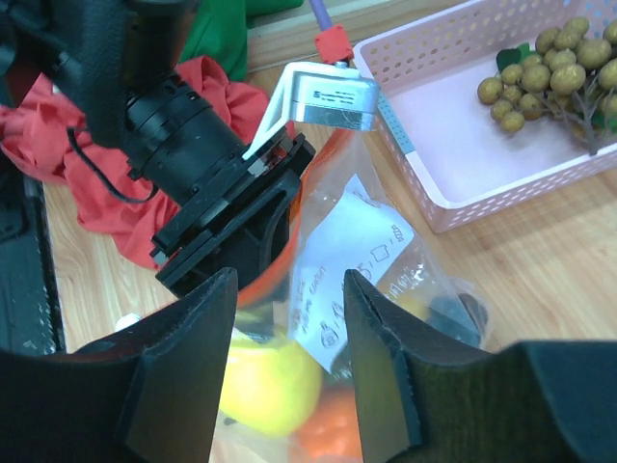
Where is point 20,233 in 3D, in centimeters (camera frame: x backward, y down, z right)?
(-45.8, 0.6, -35.2)

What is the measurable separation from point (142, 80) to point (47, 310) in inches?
13.88

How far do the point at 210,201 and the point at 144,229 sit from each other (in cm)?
22.2

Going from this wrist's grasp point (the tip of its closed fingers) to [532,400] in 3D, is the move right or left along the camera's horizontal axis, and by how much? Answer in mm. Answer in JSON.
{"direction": "right", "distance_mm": 27}

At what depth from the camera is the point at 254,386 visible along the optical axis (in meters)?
0.249

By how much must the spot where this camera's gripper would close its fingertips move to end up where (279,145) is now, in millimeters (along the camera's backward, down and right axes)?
(-60, -66, -8)

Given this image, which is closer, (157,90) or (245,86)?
(157,90)

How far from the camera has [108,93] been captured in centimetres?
18.5

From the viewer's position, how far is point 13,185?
478 millimetres

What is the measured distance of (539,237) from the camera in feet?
1.219

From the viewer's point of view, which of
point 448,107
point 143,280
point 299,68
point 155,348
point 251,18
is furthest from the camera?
point 251,18

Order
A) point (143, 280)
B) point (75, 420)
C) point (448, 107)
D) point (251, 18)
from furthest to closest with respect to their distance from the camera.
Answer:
point (251, 18)
point (448, 107)
point (143, 280)
point (75, 420)

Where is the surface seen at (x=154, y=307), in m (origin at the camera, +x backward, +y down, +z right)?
(-0.400, 0.084, -0.162)

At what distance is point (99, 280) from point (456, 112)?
454 mm

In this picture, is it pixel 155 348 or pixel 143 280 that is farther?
pixel 143 280

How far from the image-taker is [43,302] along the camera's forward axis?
1.379ft

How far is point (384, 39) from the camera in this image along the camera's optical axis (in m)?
0.391

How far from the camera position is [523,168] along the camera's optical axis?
0.398 m

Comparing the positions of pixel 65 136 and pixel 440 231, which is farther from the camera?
pixel 65 136

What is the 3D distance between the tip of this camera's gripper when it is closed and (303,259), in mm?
66

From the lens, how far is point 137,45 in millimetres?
159

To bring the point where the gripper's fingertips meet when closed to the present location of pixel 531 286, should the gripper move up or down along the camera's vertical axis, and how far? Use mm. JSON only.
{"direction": "down", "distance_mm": 36}

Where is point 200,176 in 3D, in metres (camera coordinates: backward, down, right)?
(-0.208, -0.029, -0.059)

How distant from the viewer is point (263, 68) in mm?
507

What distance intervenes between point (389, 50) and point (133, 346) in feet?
1.372

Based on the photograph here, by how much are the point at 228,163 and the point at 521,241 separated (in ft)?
1.025

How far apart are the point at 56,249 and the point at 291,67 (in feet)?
1.336
